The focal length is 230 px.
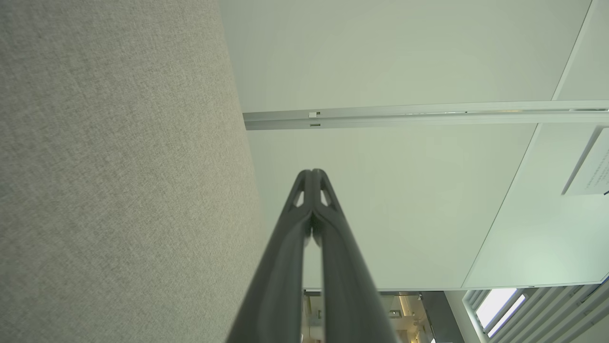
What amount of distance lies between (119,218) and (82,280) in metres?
0.042

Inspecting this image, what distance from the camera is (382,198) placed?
3.040ft

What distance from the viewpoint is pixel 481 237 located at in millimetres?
1013

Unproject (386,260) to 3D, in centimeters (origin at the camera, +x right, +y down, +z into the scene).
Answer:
(38.4, 47.3, 109.9)

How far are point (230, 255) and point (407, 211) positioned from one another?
2.703 feet

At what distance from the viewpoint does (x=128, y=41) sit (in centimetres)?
16.8

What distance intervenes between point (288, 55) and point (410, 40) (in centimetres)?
34.2

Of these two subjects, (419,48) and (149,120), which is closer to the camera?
(149,120)

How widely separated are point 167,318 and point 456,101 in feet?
2.787

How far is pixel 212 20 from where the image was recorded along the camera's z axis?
30.8 centimetres

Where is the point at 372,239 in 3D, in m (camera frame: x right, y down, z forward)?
(0.297, 0.346, 1.032)

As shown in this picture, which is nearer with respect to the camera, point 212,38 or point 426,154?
point 212,38

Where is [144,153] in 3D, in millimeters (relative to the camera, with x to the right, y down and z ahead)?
(-130, -7, 183)

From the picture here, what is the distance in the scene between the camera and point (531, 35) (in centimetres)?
61.6

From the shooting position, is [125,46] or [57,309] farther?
[125,46]

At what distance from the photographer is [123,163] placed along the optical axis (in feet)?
0.538

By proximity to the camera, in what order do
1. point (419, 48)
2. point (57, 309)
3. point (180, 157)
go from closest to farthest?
point (57, 309), point (180, 157), point (419, 48)

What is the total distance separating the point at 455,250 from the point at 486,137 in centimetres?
57.1

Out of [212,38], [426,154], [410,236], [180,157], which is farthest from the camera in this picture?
[410,236]

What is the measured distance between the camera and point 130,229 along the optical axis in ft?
0.553

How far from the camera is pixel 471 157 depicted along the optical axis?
2.696 ft

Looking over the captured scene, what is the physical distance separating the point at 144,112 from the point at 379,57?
63.8cm

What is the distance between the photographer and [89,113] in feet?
0.457
